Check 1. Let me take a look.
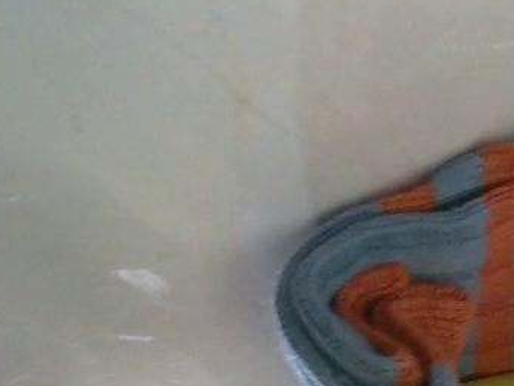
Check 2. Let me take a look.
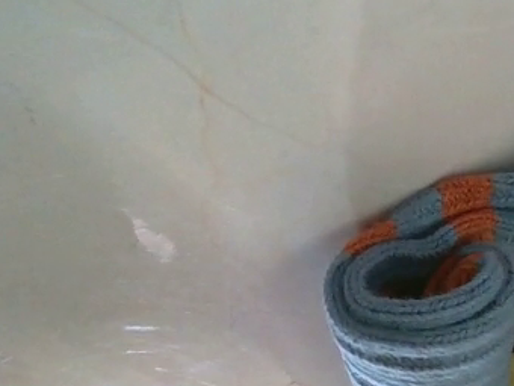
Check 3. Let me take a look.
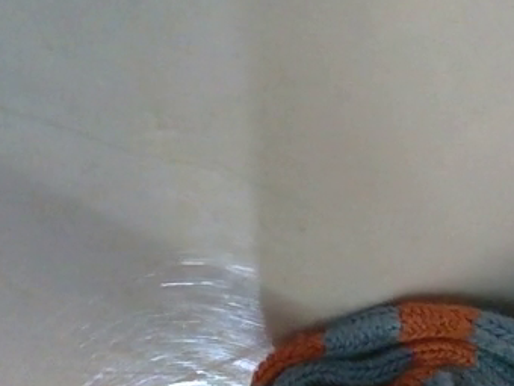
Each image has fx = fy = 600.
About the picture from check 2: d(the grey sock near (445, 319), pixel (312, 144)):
3.5 centimeters.
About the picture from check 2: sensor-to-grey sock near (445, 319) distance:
9.0 centimeters.
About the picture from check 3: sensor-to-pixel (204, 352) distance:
8.0 centimeters.
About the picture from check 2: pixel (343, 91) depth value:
9.0 centimeters.
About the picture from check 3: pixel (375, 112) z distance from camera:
5.6 centimeters.
